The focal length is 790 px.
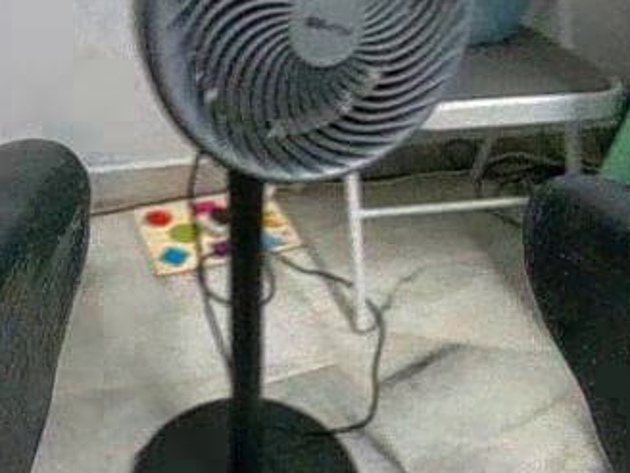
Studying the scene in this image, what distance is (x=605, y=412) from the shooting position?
90 millimetres

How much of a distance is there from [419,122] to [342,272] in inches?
28.76

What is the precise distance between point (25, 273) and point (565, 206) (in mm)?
63

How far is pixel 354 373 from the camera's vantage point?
1.168 meters

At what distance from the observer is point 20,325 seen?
0.073 metres

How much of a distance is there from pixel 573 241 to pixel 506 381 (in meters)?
1.135

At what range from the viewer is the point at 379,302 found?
4.237ft

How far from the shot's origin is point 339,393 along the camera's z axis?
1135 millimetres

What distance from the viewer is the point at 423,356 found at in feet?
3.954

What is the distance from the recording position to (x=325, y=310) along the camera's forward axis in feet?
4.142

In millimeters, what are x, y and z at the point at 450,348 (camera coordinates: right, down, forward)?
(202, 167, 1225)

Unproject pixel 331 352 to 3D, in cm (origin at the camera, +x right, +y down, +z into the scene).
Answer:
(2.2, 17.1, 119.3)

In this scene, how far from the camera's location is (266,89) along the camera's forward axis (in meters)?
0.565

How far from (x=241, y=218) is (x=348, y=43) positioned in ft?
0.822

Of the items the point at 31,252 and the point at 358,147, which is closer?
the point at 31,252

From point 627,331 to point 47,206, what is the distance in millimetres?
61

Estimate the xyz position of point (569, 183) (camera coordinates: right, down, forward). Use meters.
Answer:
(0.031, -0.007, 0.099)

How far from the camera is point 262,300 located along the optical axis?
0.822m

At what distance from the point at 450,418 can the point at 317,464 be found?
0.212 m
